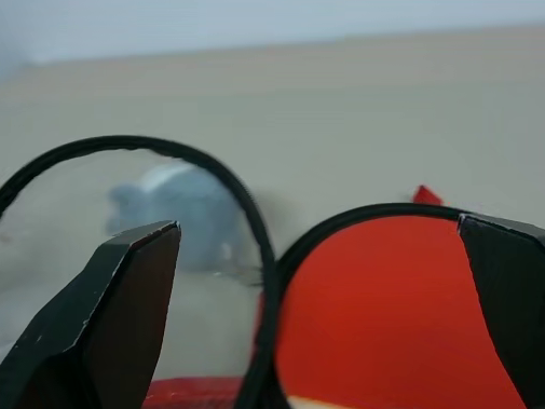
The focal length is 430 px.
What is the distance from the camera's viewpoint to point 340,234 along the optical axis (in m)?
0.268

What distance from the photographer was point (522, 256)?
0.254ft

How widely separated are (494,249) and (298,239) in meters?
0.181

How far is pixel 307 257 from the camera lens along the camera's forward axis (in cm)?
25.6

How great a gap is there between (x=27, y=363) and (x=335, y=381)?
0.567 feet

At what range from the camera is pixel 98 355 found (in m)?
0.063

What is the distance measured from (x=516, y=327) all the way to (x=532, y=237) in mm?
18

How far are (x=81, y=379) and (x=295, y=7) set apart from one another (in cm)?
64.9

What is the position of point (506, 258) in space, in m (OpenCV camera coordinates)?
(0.045, 0.010, 0.083)

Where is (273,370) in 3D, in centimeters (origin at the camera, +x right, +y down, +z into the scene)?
(0.1, 8.1, 21.2)

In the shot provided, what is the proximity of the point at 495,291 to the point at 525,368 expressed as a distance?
0.015 m

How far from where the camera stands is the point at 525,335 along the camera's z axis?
0.256ft

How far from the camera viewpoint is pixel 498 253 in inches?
3.38

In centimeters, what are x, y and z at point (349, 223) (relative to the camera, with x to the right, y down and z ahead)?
(4.9, 1.2, 27.3)

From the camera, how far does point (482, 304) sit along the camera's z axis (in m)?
0.092

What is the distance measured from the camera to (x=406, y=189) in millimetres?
315

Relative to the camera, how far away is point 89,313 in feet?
0.205
